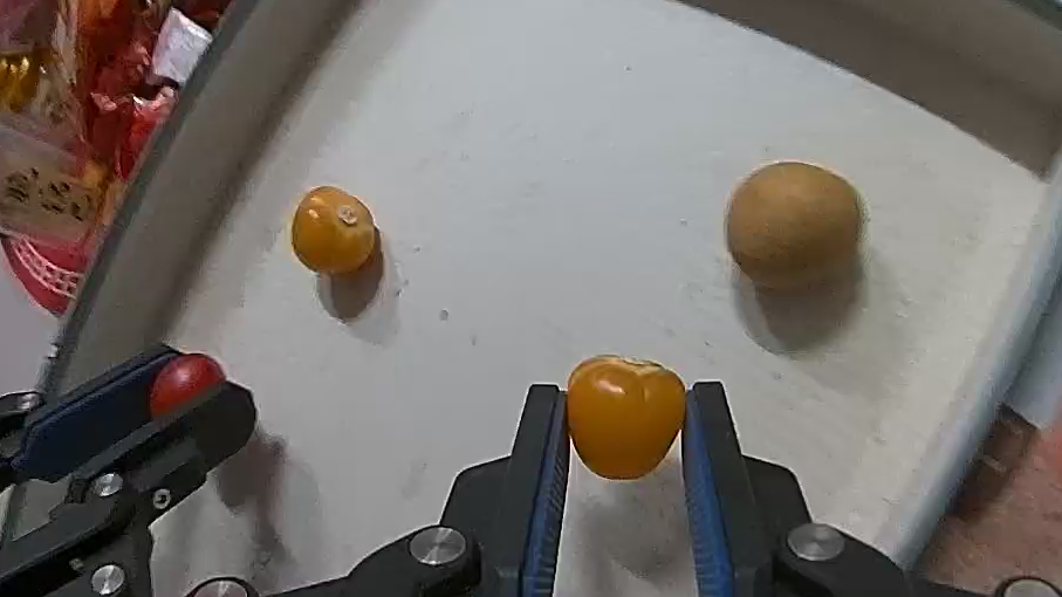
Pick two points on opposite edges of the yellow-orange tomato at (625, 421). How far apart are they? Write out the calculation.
Actual size: about 2.0 cm
Endpoints: (625, 358), (625, 479)
Size in pixels = 479 - 358 = 121 px
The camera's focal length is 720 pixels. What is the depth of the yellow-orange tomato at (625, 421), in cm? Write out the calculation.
Depth = focal length * actual size / size in pixels = 720 * 2.0 / 121 = 11.9 cm
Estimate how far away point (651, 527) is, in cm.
14.5
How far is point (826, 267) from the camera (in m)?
0.136
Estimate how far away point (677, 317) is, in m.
0.156
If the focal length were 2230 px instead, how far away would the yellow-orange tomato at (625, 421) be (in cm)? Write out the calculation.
Depth = focal length * actual size / size in pixels = 2230 * 2.0 / 121 = 36.9 cm
